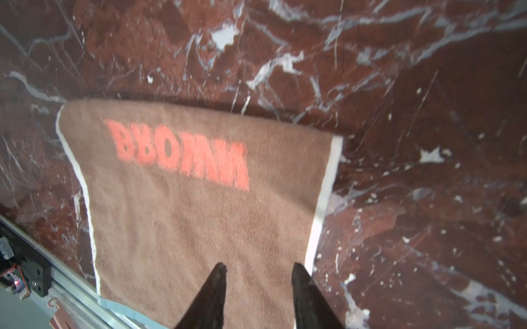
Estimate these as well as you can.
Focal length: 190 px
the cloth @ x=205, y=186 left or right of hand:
left
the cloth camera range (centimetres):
16.6
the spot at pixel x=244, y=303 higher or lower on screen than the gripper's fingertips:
lower
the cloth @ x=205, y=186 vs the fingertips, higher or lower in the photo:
higher
